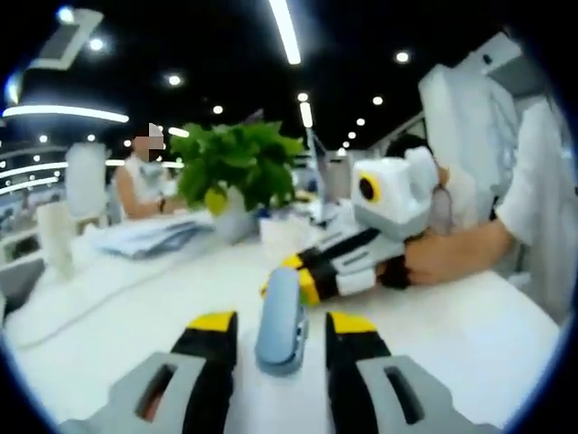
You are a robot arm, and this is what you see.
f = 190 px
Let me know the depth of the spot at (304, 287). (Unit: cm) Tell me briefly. Depth: 14.8 cm.
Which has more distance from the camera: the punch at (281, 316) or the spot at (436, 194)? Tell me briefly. Looks like the spot at (436, 194).
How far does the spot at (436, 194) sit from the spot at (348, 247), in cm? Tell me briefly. approx 11.0 cm
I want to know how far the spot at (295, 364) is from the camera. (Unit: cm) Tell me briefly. Depth: 8.5 cm.
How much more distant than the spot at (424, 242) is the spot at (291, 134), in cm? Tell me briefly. 493.3 cm farther.
